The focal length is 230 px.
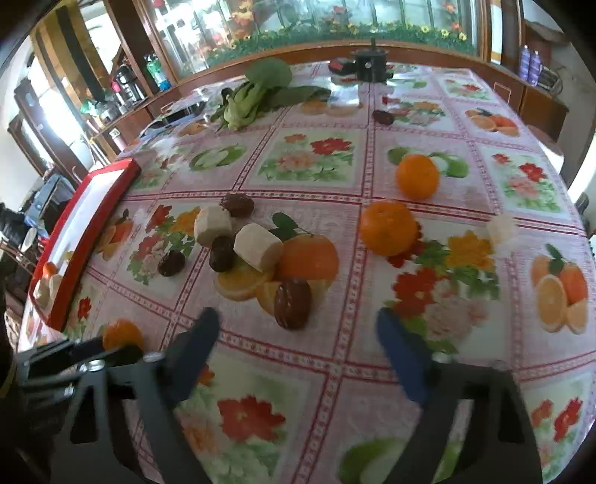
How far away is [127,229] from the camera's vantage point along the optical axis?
23.0 cm

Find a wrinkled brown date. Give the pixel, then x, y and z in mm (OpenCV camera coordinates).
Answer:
[292,302], at (-2, 30, 125)

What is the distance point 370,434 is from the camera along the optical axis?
89 millimetres

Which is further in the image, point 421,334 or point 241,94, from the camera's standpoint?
point 241,94

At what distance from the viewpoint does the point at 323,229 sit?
16.6cm

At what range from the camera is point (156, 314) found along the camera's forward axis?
6.17 inches

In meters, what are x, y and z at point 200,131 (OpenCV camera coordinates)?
(-0.160, -0.195, 0.325)

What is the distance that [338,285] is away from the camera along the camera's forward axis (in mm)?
141

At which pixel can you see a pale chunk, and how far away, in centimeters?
(257, 247), 14.2 centimeters

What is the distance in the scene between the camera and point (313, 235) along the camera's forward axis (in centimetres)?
16.5

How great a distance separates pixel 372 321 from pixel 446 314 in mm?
48

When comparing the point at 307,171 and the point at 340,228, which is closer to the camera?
the point at 340,228

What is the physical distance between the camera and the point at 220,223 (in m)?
0.160

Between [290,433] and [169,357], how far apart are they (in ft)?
0.269

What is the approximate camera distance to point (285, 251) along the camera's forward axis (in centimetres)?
16.3

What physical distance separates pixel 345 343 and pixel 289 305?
0.039 metres

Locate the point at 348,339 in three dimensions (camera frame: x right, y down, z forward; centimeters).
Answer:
(3.0, 5.2, 12.2)

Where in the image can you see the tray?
[86,231]

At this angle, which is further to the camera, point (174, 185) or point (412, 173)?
point (174, 185)

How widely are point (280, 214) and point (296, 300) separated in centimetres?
8.1
